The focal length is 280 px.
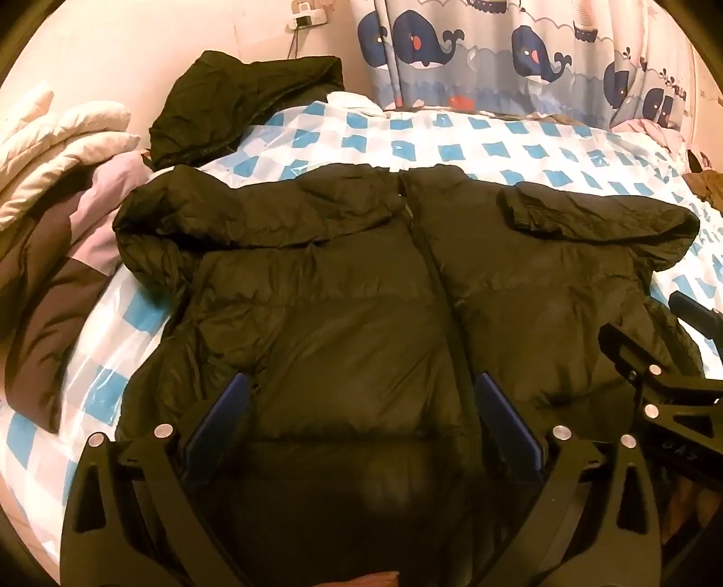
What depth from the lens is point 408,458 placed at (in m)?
0.116

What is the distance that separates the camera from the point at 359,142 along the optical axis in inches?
19.07

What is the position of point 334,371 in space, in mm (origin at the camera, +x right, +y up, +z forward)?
(-14, -41, 149)

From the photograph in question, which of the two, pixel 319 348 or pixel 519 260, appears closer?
pixel 319 348

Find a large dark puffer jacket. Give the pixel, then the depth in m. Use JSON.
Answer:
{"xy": [361, 289], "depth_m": 0.193}

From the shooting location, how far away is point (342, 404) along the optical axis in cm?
13.7

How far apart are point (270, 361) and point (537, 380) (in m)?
0.152

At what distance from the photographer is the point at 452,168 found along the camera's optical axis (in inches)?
14.41

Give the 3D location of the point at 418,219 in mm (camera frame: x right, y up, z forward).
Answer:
(64, 84, 291)

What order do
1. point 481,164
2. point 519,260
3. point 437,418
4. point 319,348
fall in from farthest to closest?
point 481,164 → point 519,260 → point 319,348 → point 437,418

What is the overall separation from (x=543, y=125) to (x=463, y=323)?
676 mm

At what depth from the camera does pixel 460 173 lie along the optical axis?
1.178 ft

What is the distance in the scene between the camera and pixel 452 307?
0.186 meters

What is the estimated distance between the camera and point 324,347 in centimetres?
15.9

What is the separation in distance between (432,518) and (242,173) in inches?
18.92

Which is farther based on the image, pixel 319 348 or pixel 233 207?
pixel 233 207

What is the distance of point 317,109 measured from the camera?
50.2cm

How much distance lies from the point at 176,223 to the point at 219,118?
0.485 m
